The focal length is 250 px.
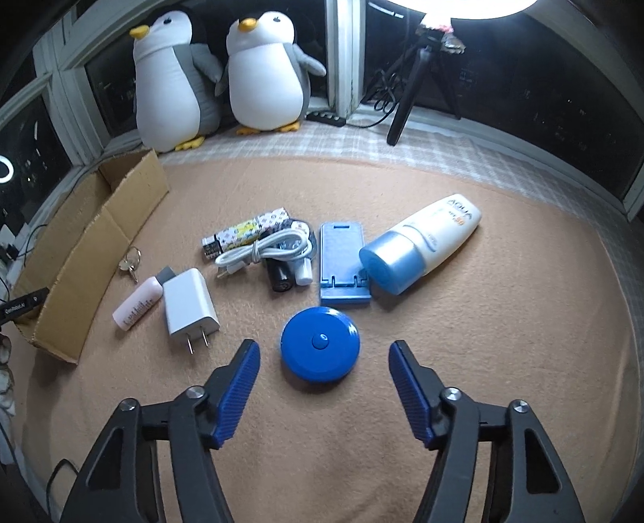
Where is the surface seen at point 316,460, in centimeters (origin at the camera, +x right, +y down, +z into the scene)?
(-0.4, 10.9, 12.0)

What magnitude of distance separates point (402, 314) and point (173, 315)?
6.35 inches

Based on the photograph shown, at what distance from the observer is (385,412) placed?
0.14 metres

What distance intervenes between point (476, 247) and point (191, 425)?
0.800ft

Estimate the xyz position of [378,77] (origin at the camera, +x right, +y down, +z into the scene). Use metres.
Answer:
(0.092, -0.337, 0.305)

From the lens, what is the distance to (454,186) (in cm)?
25.0

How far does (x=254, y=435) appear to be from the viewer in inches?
5.06

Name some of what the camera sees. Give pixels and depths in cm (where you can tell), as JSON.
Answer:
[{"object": "pink tube", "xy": [136, 307], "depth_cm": 16.1}, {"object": "big sunscreen bottle", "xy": [423, 245], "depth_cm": 16.6}, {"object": "white charger", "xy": [188, 307], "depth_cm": 15.1}, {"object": "coiled white cable", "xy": [262, 251]}, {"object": "blue phone stand", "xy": [342, 262], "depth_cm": 18.9}, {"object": "patterned lighter", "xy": [245, 233], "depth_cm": 20.1}]

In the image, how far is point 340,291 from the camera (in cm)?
17.6

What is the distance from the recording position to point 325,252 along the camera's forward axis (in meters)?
0.19

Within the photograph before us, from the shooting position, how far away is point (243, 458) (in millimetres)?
120

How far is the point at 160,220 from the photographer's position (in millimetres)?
235

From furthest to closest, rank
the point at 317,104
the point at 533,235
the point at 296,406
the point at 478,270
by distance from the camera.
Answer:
the point at 317,104 > the point at 533,235 > the point at 478,270 > the point at 296,406

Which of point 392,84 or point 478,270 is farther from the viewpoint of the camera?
point 392,84

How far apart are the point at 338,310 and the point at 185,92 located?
15.57 inches

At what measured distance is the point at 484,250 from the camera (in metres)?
0.20

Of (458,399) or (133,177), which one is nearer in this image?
(458,399)

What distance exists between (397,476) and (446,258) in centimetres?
17.2
